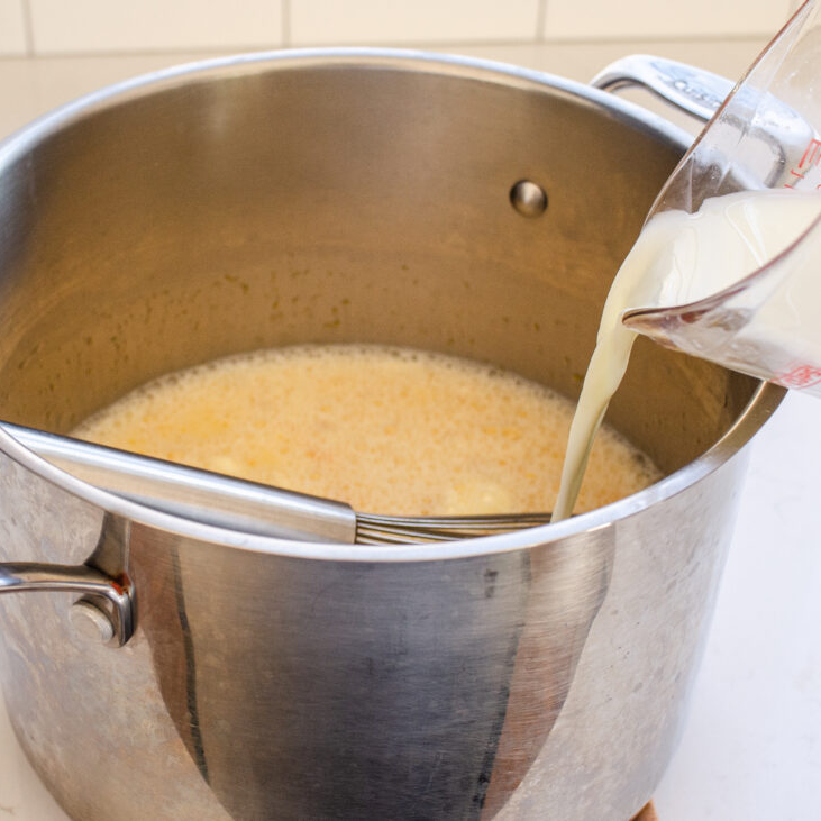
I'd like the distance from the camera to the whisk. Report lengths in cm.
55.9 centimeters.
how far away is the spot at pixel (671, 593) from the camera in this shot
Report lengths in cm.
50.9 centimeters.
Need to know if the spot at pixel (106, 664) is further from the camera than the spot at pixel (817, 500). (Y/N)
N.
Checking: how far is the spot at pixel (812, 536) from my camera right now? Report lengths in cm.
68.3 centimeters.
